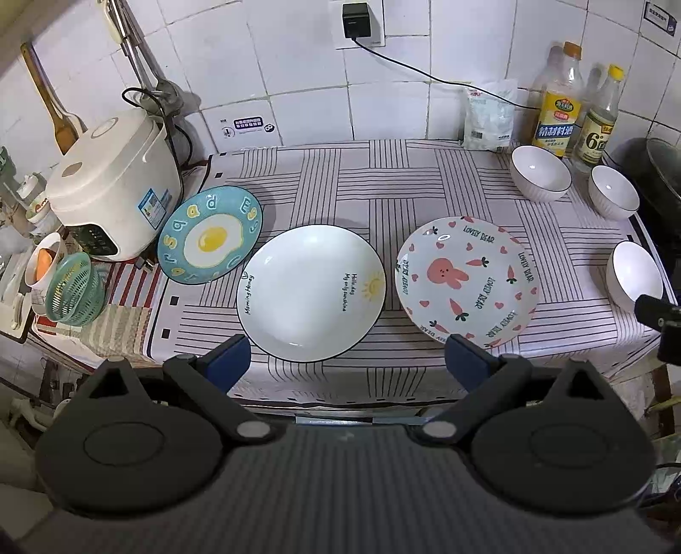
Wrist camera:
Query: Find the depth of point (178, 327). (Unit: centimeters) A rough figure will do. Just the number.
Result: 43
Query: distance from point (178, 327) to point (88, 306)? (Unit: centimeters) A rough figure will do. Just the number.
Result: 19
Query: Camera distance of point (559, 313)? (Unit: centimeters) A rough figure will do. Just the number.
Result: 36
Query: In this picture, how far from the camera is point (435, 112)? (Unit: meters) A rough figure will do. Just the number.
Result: 0.54
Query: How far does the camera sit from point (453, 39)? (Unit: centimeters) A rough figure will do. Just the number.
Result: 40
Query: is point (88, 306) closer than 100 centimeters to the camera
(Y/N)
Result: Y
